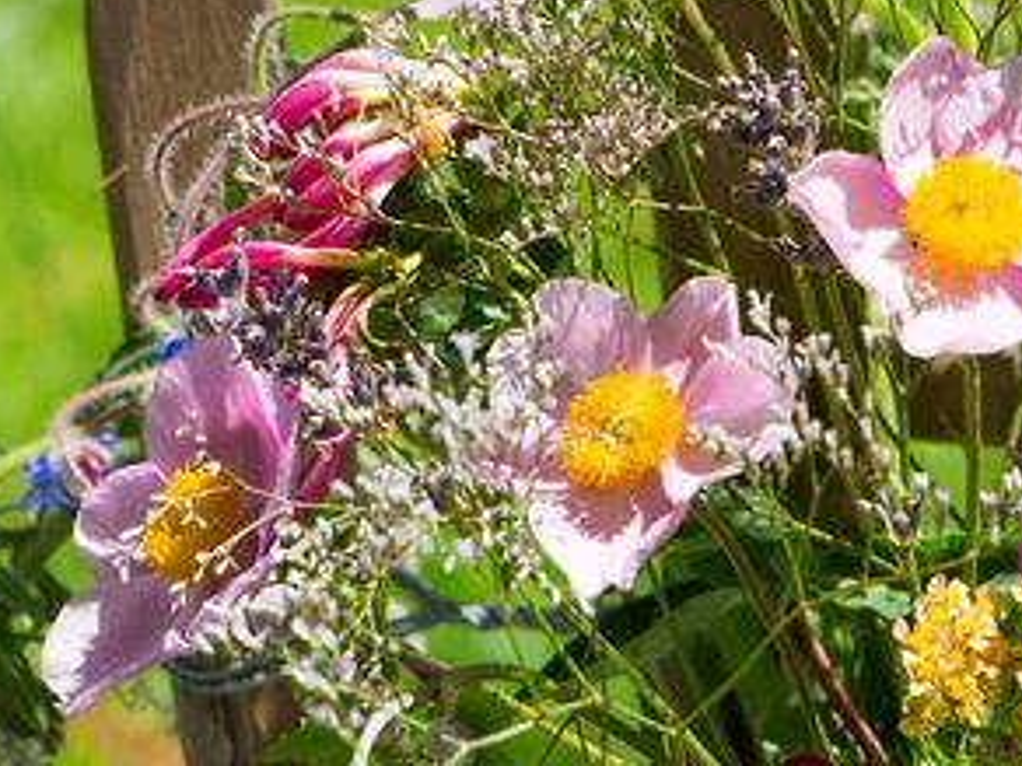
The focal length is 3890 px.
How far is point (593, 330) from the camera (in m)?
0.654
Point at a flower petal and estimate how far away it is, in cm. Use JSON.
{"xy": [859, 222], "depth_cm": 64.4}
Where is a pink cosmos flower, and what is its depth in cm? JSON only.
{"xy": [988, 204], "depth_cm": 64.5}
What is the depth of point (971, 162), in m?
0.650
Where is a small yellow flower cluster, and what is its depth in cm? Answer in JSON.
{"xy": [950, 659], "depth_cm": 62.2}
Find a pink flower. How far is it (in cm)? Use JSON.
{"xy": [176, 522], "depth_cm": 68.0}
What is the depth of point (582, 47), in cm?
64.7
